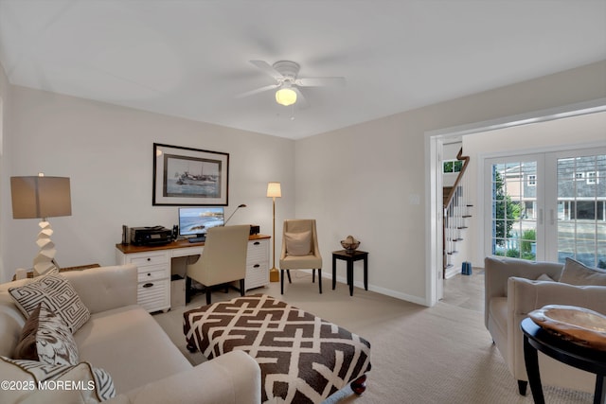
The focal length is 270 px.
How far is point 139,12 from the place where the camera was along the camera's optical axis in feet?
5.41

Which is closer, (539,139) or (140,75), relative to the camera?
(140,75)

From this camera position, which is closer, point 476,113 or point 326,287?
point 476,113

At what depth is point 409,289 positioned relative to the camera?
3.42 m

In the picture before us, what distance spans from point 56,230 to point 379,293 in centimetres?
383

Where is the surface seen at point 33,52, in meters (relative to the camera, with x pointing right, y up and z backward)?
(-2.06, 1.15, -2.08)

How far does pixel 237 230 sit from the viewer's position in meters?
3.16

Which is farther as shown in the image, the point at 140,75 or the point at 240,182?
the point at 240,182

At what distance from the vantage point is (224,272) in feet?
10.4

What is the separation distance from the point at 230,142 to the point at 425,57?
2.91 metres

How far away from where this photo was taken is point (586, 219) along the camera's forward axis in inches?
137

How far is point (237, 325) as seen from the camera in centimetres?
189

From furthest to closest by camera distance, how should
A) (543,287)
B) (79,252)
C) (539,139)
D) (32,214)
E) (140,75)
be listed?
(539,139), (79,252), (140,75), (32,214), (543,287)

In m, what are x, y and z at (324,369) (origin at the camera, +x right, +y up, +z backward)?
(0.12, -0.92, -1.49)

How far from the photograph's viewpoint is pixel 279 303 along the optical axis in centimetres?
232

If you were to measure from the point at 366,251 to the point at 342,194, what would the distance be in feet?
3.12

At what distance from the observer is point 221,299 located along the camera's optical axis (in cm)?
344

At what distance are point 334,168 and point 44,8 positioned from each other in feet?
11.4

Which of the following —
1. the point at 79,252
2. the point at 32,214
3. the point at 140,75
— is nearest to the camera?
the point at 32,214

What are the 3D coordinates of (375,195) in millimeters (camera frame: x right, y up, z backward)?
(1016, 93, -3801)

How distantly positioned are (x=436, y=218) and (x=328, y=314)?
5.74ft

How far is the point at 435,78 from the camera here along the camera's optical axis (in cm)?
251

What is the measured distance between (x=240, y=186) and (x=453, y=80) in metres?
3.10
